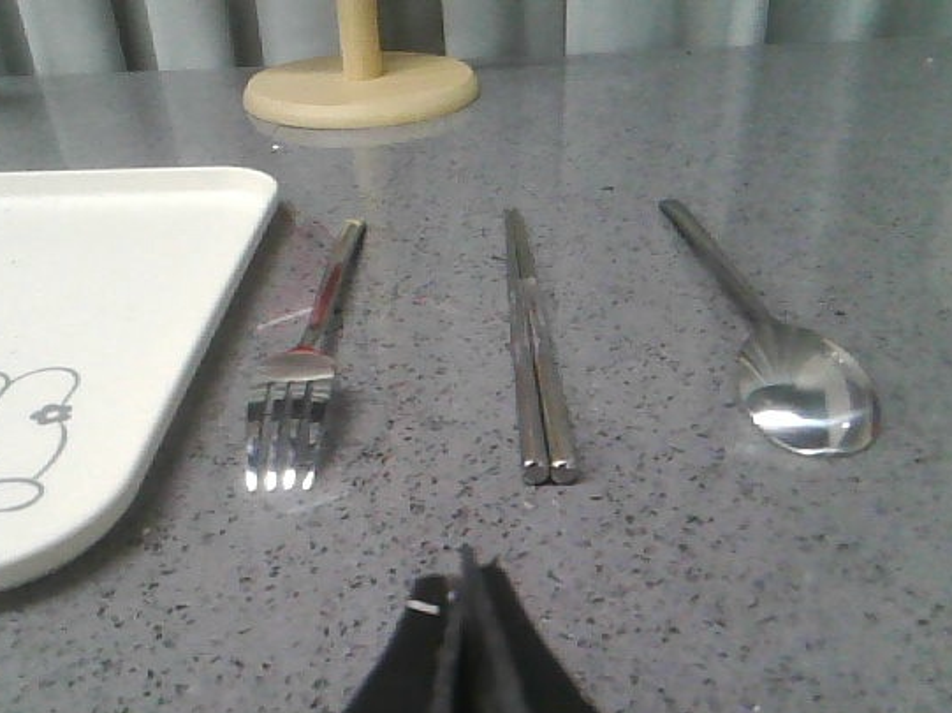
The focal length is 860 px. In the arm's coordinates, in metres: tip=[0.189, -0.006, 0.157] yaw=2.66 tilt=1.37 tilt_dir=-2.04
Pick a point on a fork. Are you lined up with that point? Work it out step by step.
Fork: at (300, 381)
Where the gripper would land if lowered straight down: below the picture
Gap right in the picture ≈ -0.048 m
Gap up in the picture ≈ 0.130 m
Picture right, in the arm's axes = (cos(yaw), sin(yaw)) = (cos(2.66), sin(2.66)) = (-0.886, 0.463)
Picture up, in the arm's axes = (-sin(yaw), cos(yaw)) = (-0.463, -0.886)
Move = gap right × picture right + gap up × picture up = -0.048 × (-0.886, 0.463) + 0.130 × (-0.463, -0.886) = (-0.018, -0.137) m
Target = tip + move = (0.189, -0.006) + (-0.018, -0.137) = (0.171, -0.143) m
Length of the move = √((-0.018)² + (-0.137)²) = 0.138 m
Lined up (within 0.02 m)? 0.138 ≥ 0.02, so no
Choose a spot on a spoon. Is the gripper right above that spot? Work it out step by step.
Spoon: at (780, 351)
Where the gripper would land if lowered straight down: below the picture
Gap right in the picture ≈ 0.091 m
Gap up in the picture ≈ 0.143 m
Picture right, in the arm's axes = (cos(yaw), sin(yaw)) = (cos(2.66), sin(2.66)) = (-0.886, 0.463)
Picture up, in the arm's axes = (-sin(yaw), cos(yaw)) = (-0.463, -0.886)
Move = gap right × picture right + gap up × picture up = 0.091 × (-0.886, 0.463) + 0.143 × (-0.463, -0.886) = (-0.147, -0.085) m
Target = tip + move = (0.189, -0.006) + (-0.147, -0.085) = (0.042, -0.091) m
Length of the move = √((-0.147)² + (-0.085)²) = 0.170 m
Lined up (within 0.02 m)? 0.170 ≥ 0.02, so no
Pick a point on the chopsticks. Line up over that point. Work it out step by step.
Chopsticks: at (535, 351)
Where the gripper would land if lowered straight down: below the picture
Gap right in the picture ≈ 0.022 m
Gap up in the picture ≈ 0.159 m
Picture right, in the arm's axes = (cos(yaw), sin(yaw)) = (cos(2.66), sin(2.66)) = (-0.886, 0.463)
Picture up, in the arm's axes = (-sin(yaw), cos(yaw)) = (-0.463, -0.886)
Move = gap right × picture right + gap up × picture up = 0.022 × (-0.886, 0.463) + 0.159 × (-0.463, -0.886) = (-0.093, -0.131) m
Target = tip + move = (0.189, -0.006) + (-0.093, -0.131) = (0.096, -0.137) m
Length of the move = √((-0.093)² + (-0.131)²) = 0.161 m
Lined up before moving (within 0.02 m)? 0.161 ≥ 0.02, so no
